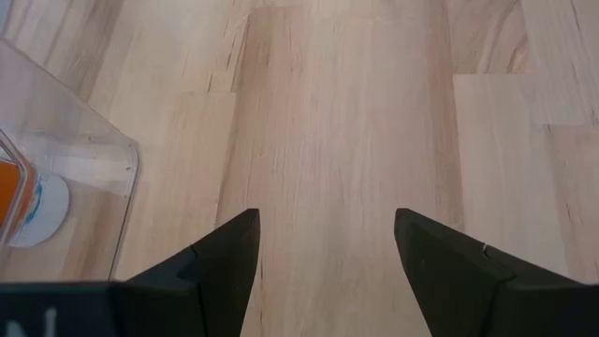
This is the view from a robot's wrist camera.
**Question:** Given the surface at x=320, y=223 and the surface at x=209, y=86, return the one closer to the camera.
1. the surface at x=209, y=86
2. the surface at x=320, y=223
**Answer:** 2

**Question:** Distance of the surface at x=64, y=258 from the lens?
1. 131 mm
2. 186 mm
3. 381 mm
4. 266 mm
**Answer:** 2

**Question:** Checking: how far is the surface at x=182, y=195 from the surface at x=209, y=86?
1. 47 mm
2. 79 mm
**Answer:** 2

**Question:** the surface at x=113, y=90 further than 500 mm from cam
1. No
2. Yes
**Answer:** 1

